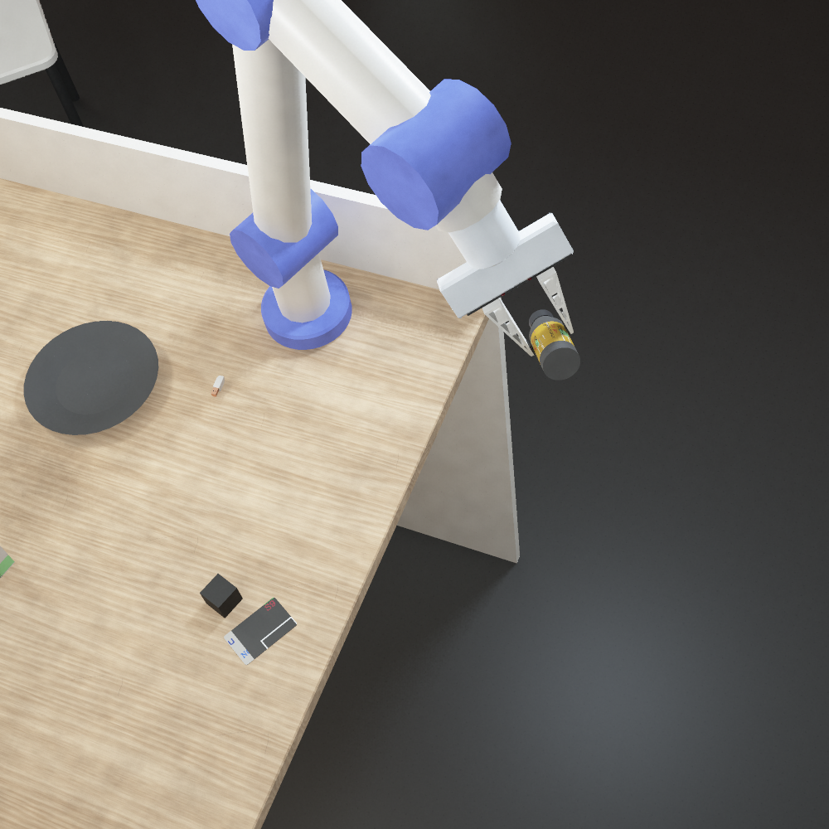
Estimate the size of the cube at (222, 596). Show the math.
True span ≈ 4.7 cm
Endpoints: (208, 584), (234, 607)
Span in the image = √((234 - 208)² + (607 - 584)²) = 35 px
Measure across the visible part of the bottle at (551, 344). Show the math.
True span ≈ 4.2 cm
Endpoints: (535, 352), (569, 336)
Span in the image = √((569 - 535)² + (352 - 336)²) = 38 px
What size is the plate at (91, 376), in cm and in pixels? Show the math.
True span ≈ 21.0 cm
Endpoints: (28, 409), (153, 346)
Span in the image = √((153 - 28)² + (409 - 346)²) = 140 px
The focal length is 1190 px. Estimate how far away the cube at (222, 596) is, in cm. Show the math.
Depth = focal length · true span / span in the image = 1190 · 4.7 / 35 = 159.8 cm
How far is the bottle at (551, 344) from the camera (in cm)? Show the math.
Depth = focal length · true span / span in the image = 1190 · 4.2 / 38 = 131.5 cm
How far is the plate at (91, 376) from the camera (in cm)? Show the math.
Depth = focal length · true span / span in the image = 1190 · 21.0 / 140 = 178.5 cm
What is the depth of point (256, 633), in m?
1.589
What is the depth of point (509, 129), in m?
3.336
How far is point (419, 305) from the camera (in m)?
1.854
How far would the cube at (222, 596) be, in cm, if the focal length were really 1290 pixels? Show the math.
Depth = focal length · true span / span in the image = 1290 · 4.7 / 35 = 173.2 cm
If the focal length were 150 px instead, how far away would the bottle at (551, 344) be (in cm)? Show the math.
Depth = focal length · true span / span in the image = 150 · 4.2 / 38 = 16.6 cm
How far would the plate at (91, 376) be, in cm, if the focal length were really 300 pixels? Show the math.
Depth = focal length · true span / span in the image = 300 · 21.0 / 140 = 45.0 cm
